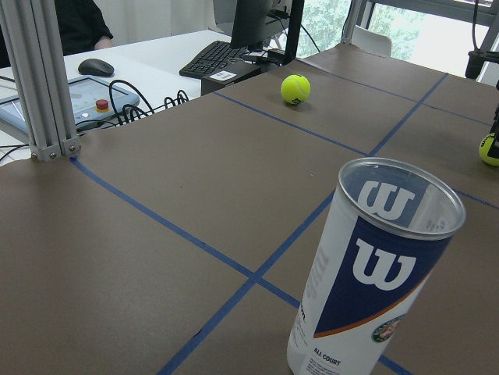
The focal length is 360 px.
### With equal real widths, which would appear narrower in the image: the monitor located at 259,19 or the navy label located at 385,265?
the monitor

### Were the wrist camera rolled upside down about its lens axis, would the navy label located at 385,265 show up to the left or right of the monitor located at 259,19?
left

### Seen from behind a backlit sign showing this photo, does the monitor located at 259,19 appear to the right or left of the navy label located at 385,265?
right

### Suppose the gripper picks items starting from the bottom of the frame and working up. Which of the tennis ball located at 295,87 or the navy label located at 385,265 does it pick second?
the tennis ball

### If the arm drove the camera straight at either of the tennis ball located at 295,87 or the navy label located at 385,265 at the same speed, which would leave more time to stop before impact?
the tennis ball

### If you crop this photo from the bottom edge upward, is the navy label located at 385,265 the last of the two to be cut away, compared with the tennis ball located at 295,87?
no

